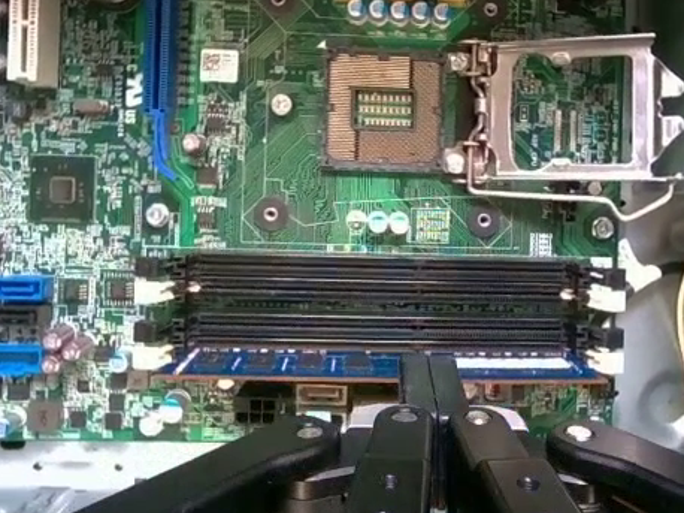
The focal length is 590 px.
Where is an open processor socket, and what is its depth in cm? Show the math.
Position in the image: (387, 111)
Edges: (382, 169), (386, 55)
Apparent size = sqrt((386 - 382)^2 + (169 - 55)^2) = 114 px
Real size ≈ 4.0 cm
Depth = focal length * real size / apparent size = 590 * 4.0 / 114 = 20.7 cm
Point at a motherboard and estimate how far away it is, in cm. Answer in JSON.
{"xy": [281, 172], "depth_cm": 20.7}
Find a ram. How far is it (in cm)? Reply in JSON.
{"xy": [354, 364], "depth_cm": 18.6}
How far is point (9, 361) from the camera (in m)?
0.198
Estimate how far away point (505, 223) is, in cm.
21.1
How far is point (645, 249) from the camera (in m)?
0.222
